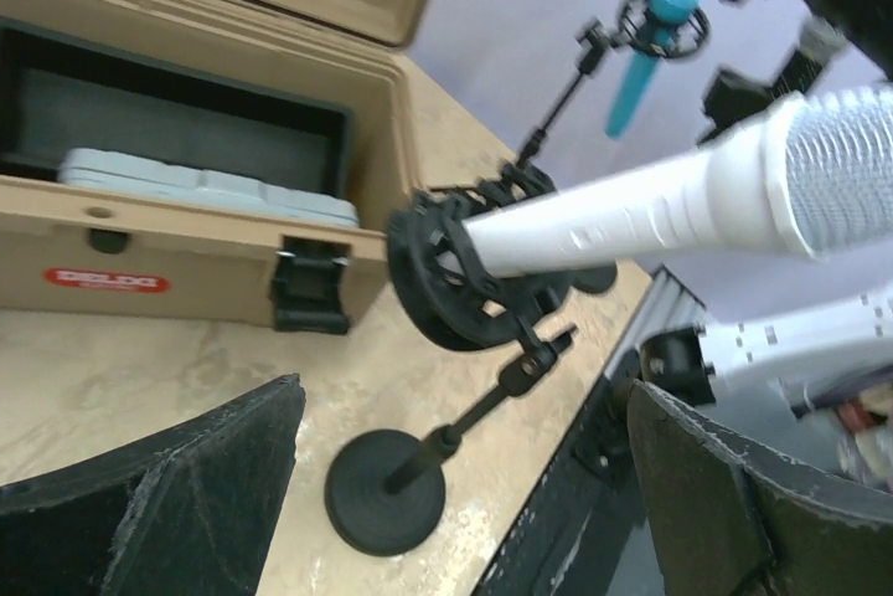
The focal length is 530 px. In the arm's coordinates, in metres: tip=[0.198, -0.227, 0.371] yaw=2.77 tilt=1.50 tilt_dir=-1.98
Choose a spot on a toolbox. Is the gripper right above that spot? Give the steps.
Toolbox: at (86, 245)
Spot straight below the gripper: (278, 590)
Offset right in the image: about -0.184 m
Offset up in the image: about 0.176 m
Image right, in the arm's axes = (cos(yaw), sin(yaw)) = (cos(2.77), sin(2.77)) = (-0.932, 0.363)
Image up, in the arm's axes = (-sin(yaw), cos(yaw)) = (-0.363, -0.932)
Move = offset right * image right + offset up * image up = -0.184 * (-0.932, 0.363) + 0.176 * (-0.363, -0.932) = (0.108, -0.231) m
New position = tip + move = (0.198, -0.227) + (0.108, -0.231) = (0.306, -0.458) m
Distance to move = sqrt(0.108^2 + (-0.231)^2) = 0.255 m
Lined up (within 0.02 m)? 0.255 >= 0.02, so no
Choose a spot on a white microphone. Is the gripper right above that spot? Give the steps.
White microphone: at (813, 183)
Spot straight below the gripper: (278, 590)
Offset right in the image: about 0.071 m
Offset up in the image: about 0.045 m
Image right, in the arm's axes = (cos(yaw), sin(yaw)) = (cos(2.77), sin(2.77)) = (-0.932, 0.363)
Image up, in the arm's axes = (-sin(yaw), cos(yaw)) = (-0.363, -0.932)
Move = offset right * image right + offset up * image up = 0.071 * (-0.932, 0.363) + 0.045 * (-0.363, -0.932) = (-0.083, -0.016) m
New position = tip + move = (0.198, -0.227) + (-0.083, -0.016) = (0.115, -0.243) m
Distance to move = sqrt((-0.083)^2 + (-0.016)^2) = 0.085 m
Lined up (within 0.02 m)? 0.085 >= 0.02, so no
